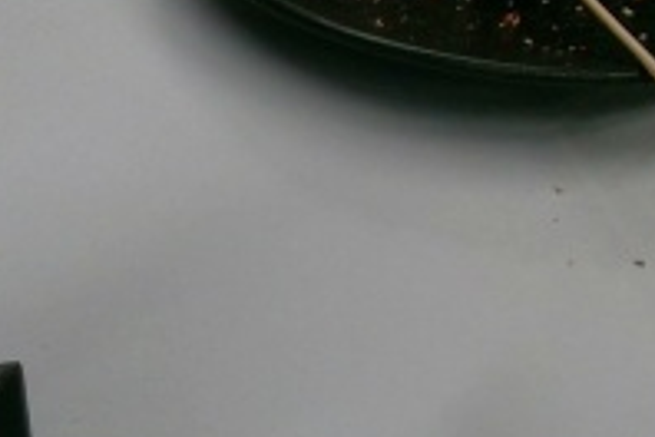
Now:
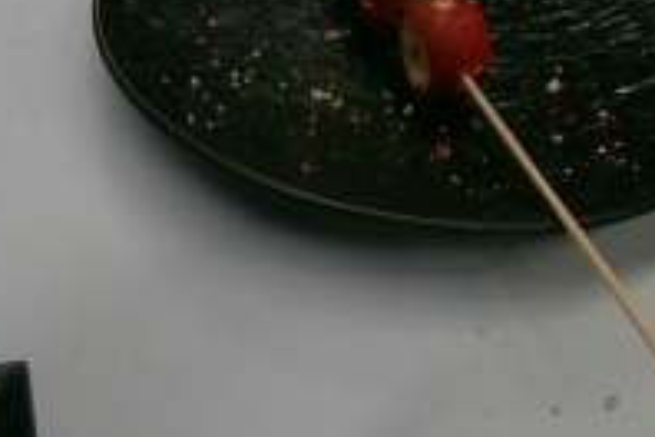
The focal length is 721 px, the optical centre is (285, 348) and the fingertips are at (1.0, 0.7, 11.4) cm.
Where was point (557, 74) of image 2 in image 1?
out of view
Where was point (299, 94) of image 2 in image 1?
out of view
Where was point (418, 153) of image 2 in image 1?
[487, 21]
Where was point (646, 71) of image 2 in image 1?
out of view
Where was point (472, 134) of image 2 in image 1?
[540, 8]
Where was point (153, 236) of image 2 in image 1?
[219, 103]
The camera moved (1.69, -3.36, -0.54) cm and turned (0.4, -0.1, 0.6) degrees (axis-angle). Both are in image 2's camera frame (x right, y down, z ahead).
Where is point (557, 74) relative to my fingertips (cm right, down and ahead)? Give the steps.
Same point in image 1: out of view, so can't triangulate
Depth by eye ≈ 22.8 cm
Right of the camera = (x - centre x) × depth / focal length = (557 - 285) × 22.8 / 721 = 8.6 cm
Down from the camera = (y - centre y) × depth / focal length = (74 - 348) × 22.8 / 721 = -8.7 cm
Offset = (right, down, depth) - fingertips = (8.6, -8.7, 22.8) - (1.0, 0.7, 11.4) = (7.6, -9.4, 11.4) cm
Is that point where the fingertips would close? no
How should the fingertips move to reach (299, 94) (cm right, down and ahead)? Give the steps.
Same point in image 1: out of view, so can't triangulate
Depth by eye ≈ 21.4 cm
Right of the camera = (x - centre x) × depth / focal length = (299 - 285) × 21.4 / 721 = 0.4 cm
Down from the camera = (y - centre y) × depth / focal length = (94 - 348) × 21.4 / 721 = -7.5 cm
Offset = (right, down, depth) - fingertips = (0.4, -7.5, 21.4) - (1.0, 0.7, 11.4) = (-0.6, -8.2, 10.0) cm
Is that point where the fingertips would close? no
